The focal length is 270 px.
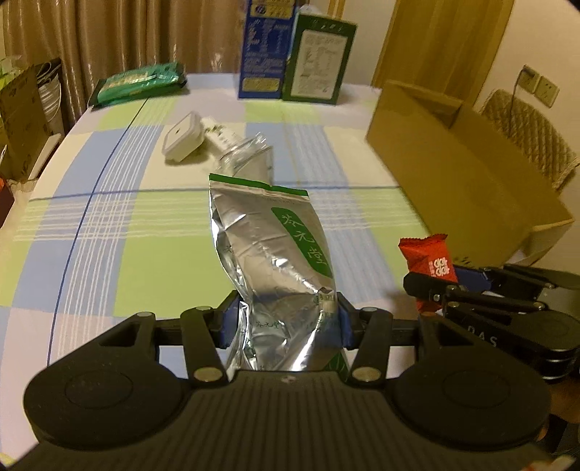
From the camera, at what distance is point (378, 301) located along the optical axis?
0.835ft

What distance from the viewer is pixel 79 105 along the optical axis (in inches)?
40.53

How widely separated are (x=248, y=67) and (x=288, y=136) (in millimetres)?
175

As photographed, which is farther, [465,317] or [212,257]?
[212,257]

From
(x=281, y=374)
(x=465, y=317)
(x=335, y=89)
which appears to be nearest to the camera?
(x=281, y=374)

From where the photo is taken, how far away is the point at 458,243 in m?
0.278

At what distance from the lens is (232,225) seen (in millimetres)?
142

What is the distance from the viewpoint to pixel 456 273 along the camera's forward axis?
184 mm

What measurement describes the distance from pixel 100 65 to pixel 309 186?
1440 mm

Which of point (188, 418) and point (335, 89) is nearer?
point (188, 418)

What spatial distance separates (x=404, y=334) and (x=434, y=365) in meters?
0.031

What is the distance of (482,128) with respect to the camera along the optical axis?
386 millimetres

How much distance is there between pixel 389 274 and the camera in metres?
0.279

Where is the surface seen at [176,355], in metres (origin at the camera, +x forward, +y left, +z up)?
(0.189, 0.090, -0.100)

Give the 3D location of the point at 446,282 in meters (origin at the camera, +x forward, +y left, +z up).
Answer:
(0.162, -0.110, -0.035)

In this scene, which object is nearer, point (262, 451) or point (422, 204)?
point (262, 451)

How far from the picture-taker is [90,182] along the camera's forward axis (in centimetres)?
29.6

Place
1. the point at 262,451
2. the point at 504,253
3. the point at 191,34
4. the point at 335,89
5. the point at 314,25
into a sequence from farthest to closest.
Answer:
the point at 191,34
the point at 335,89
the point at 314,25
the point at 504,253
the point at 262,451

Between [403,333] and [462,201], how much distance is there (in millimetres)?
248

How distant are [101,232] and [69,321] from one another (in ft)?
0.360

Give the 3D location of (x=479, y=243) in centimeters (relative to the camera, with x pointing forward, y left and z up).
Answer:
(24.5, -21.2, -1.3)

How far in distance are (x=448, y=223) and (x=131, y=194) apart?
395 mm

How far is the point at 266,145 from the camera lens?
286mm
